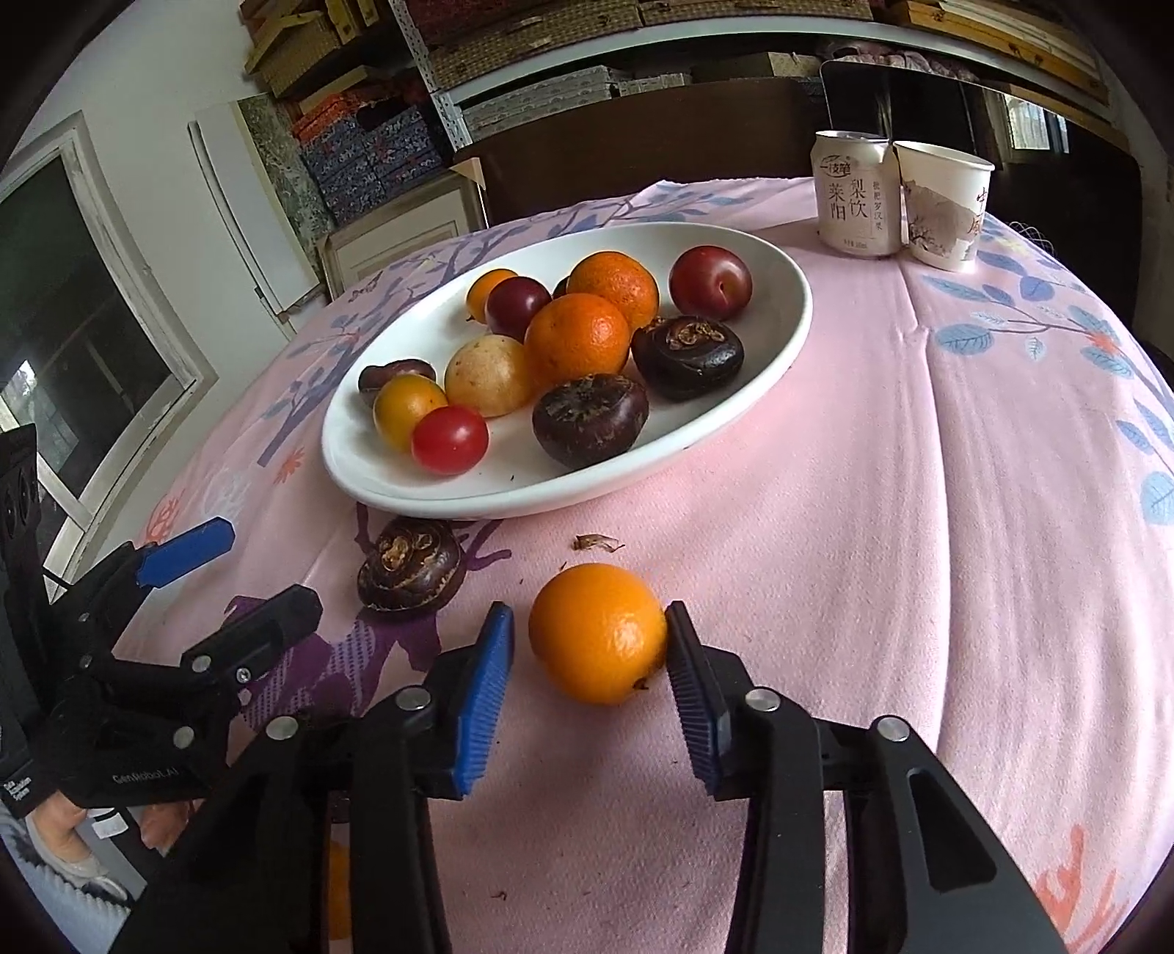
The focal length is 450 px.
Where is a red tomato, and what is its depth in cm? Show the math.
Location: (450, 439)
Edges: (449, 406), (449, 475)
Size in pixels = 475 − 406 = 69 px
Actual size ≈ 2.8 cm
Distance from the camera = focal length × actual size / size in pixels = 450 × 2.8 / 69 = 18.3 cm
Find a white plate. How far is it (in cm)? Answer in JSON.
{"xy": [352, 465], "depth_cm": 18.3}
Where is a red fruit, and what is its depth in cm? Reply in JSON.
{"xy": [711, 282], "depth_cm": 18.8}
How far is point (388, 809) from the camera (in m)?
0.050
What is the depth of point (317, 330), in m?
0.476
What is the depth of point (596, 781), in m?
0.104
